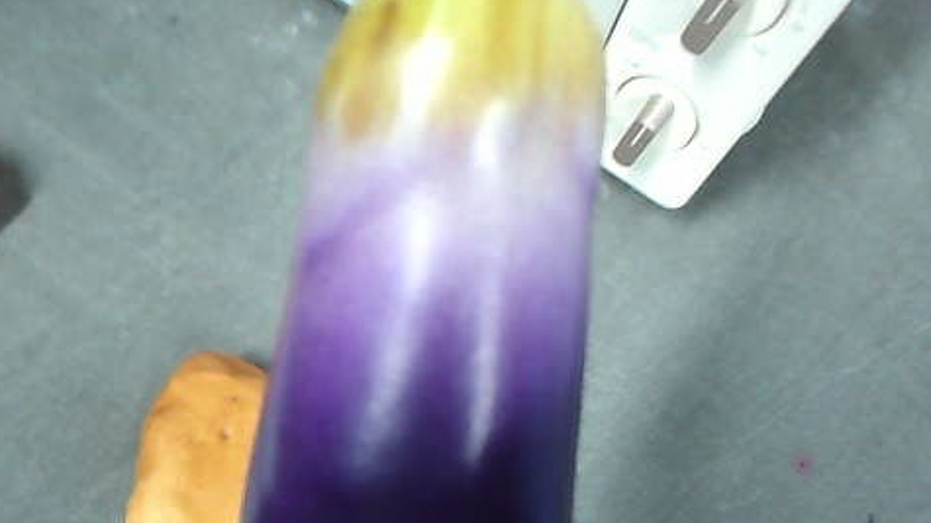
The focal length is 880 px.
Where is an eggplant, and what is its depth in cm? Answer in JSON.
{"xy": [430, 431], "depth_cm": 10.0}
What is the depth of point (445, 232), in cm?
10.1
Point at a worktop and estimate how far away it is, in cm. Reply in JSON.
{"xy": [773, 471], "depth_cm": 40.4}
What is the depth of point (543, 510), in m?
0.106
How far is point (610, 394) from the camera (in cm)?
40.9
